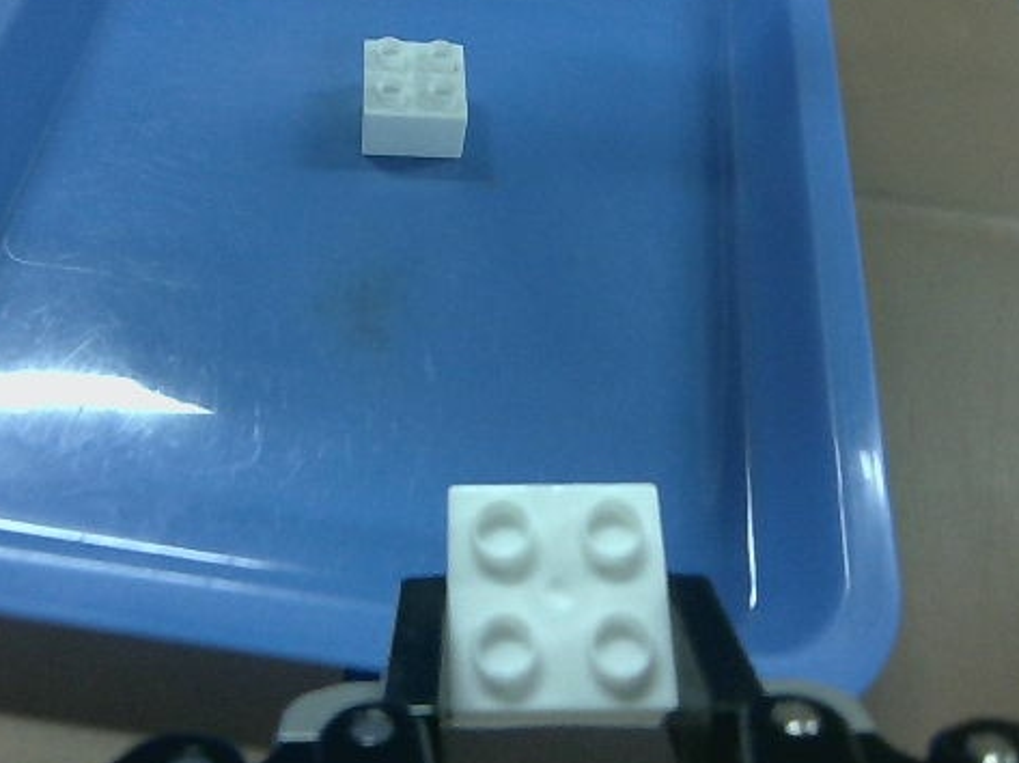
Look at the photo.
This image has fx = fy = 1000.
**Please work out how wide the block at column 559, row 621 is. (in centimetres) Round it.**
3

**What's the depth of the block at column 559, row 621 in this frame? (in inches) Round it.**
6

